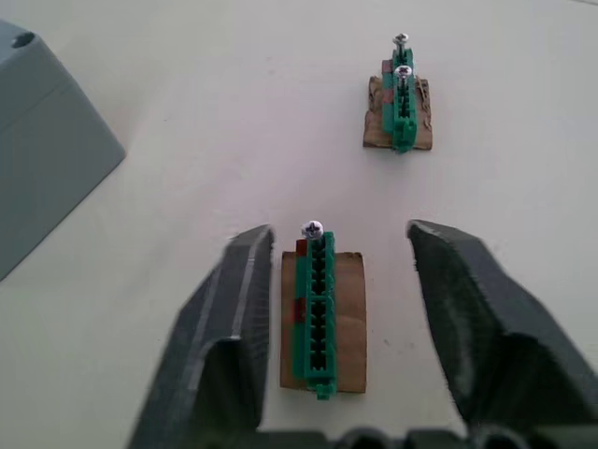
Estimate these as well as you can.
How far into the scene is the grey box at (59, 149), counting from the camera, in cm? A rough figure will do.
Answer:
About 13 cm from the camera.
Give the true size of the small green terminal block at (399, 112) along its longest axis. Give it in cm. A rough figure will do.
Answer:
My estimate is 5 cm.
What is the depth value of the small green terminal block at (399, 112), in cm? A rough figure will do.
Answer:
14 cm.
